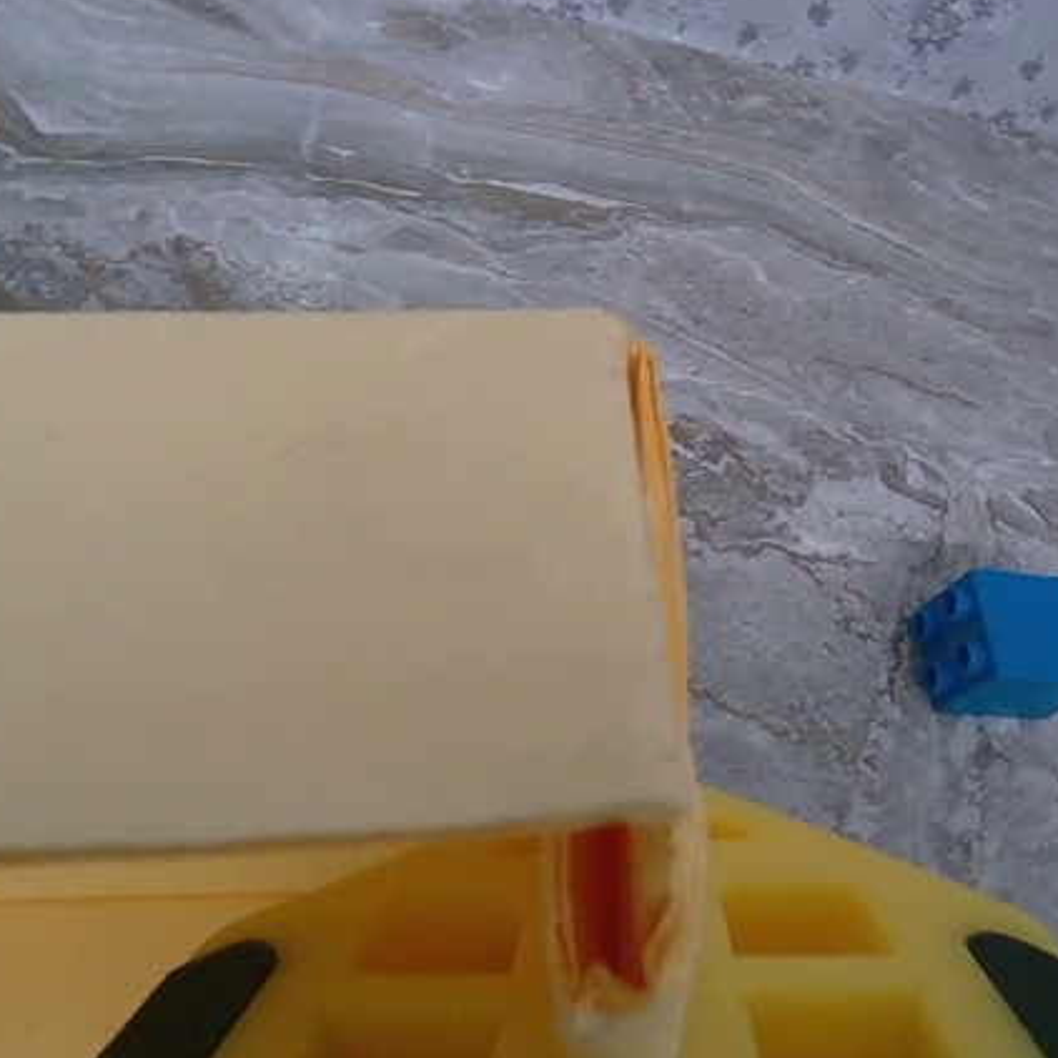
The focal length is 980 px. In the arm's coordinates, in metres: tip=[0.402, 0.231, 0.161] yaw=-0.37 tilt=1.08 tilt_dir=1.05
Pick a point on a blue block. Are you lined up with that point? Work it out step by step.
Blue block: at (1011, 643)
Where the gripper would land if it went straight down: (442, 1009)
Offset right in the image ≈ 0.141 m
Offset up in the image ≈ 0.086 m
Image right, in the arm's axes = (cos(yaw), sin(yaw)) = (cos(-0.37), sin(-0.37)) = (0.932, -0.362)
Image up, in the arm's axes = (-sin(yaw), cos(yaw)) = (0.362, 0.932)
Move = offset right * image right + offset up * image up = 0.141 * (0.932, -0.362) + 0.086 * (0.362, 0.932) = (0.163, 0.029) m
Target = tip + move = (0.402, 0.231) + (0.163, 0.029) = (0.565, 0.260) m
Length of the move = sqrt(0.163^2 + 0.029^2) = 0.166 m
Lined up (within 0.02 m)? 0.166 >= 0.02, so no
